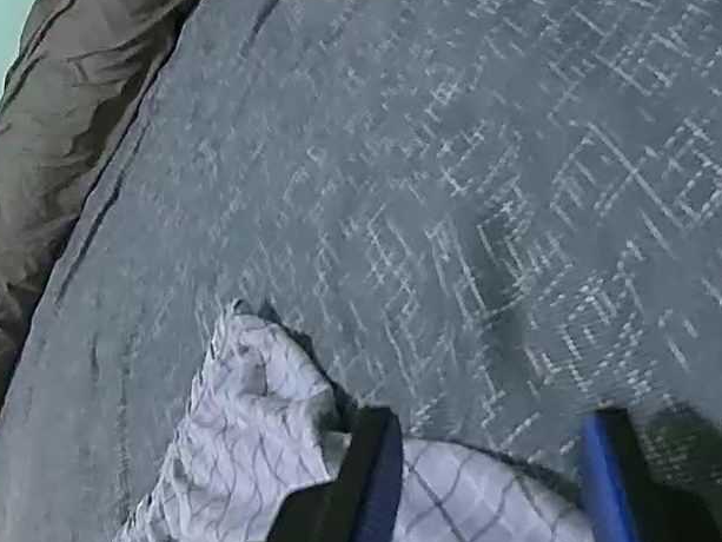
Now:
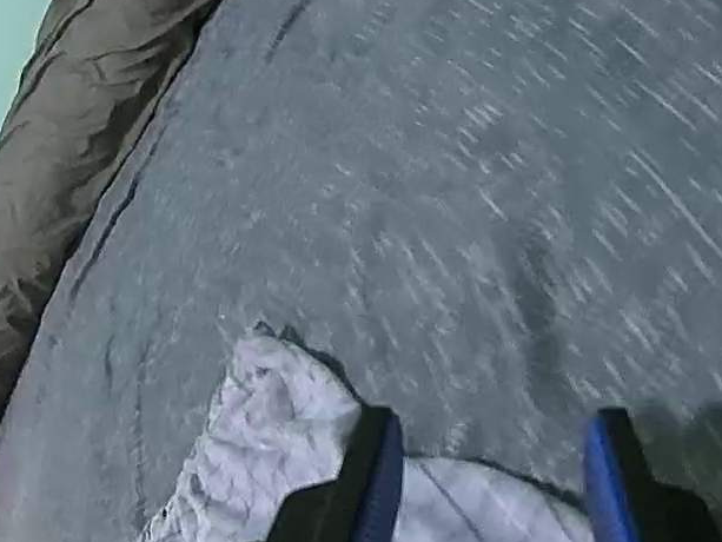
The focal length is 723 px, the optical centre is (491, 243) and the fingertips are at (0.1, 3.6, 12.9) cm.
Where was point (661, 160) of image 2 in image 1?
[617, 130]
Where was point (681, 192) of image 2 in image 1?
[637, 161]
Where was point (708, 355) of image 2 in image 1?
[665, 325]
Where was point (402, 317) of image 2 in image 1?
[368, 300]
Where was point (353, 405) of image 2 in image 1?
[326, 387]
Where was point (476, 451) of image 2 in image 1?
[441, 431]
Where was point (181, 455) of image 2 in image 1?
[164, 444]
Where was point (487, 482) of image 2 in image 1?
[459, 462]
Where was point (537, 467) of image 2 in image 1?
[497, 442]
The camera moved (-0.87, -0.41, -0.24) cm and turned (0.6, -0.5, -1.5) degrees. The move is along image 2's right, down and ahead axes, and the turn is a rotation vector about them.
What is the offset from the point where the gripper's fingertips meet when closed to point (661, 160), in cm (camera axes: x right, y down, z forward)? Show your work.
In image 1: (617, 130)
Lens distortion: small
With the camera's turn undone = (617, 130) rotated by (-0.6, 0.5, 1.5) degrees = (626, 141)
Shift in x = 626 − 661 = -35 px
Pixels from centre = 626 − 491 = 135 px
Depth = (focal length × move right − pixels from centre × move ahead) / shift = (723 × (-0.87) − 135 × (-0.24)) / (-35) = (-629.01 − (-32.4)) / (-35) = -596.61 / (-35) = 17.0 cm
Right of the camera = (x − centre x) × depth / focal length = (661 − 491) × 17.0 / 723 = 4.0 cm
Down from the camera = (y − centre y) × depth / focal length = (160 − 243) × 17.0 / 723 = -2.0 cm
From the fingertips = (right, down, depth) − fingertips = (4.0, -2.0, 17.0) − (0.1, 3.6, 12.9) = (3.9, -5.6, 4.1) cm
Would closing now pinch that exact spot? no
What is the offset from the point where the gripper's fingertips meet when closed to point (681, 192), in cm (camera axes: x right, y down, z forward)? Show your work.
In image 1: (637, 161)
Lens distortion: small
With the camera's turn undone = (637, 161) rotated by (-0.6, 0.5, 1.5) degrees = (645, 172)
Shift in x = 645 − 681 = -36 px
Pixels from centre = 645 − 491 = 154 px
Depth = (focal length × move right − pixels from centre × move ahead) / shift = (723 × (-0.87) − 154 × (-0.24)) / (-36) = (-629.01 − (-36.96)) / (-36) = -592.05 / (-36) = 16.4 cm
Right of the camera = (x − centre x) × depth / focal length = (681 − 491) × 16.4 / 723 = 4.3 cm
Down from the camera = (y − centre y) × depth / focal length = (192 − 243) × 16.4 / 723 = -1.2 cm
From the fingertips = (right, down, depth) − fingertips = (4.3, -1.2, 16.4) − (0.1, 3.6, 12.9) = (4.2, -4.8, 3.5) cm
Would closing now pinch that exact spot? no
